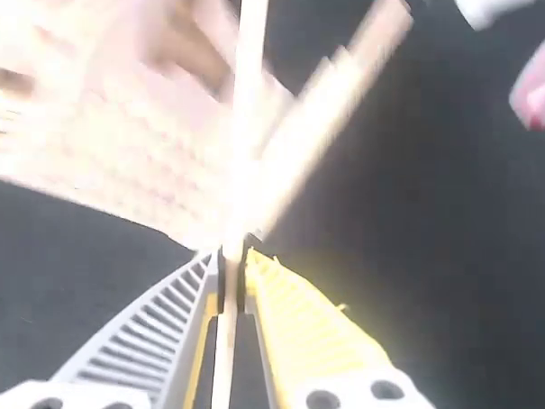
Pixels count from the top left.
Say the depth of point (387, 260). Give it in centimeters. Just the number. 27.3
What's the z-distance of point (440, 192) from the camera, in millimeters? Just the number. 276
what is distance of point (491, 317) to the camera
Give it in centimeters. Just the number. 23.8
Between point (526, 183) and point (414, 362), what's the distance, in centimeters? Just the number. 12.9
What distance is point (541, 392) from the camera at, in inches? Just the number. 8.5
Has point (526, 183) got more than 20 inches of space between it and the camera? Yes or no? No.
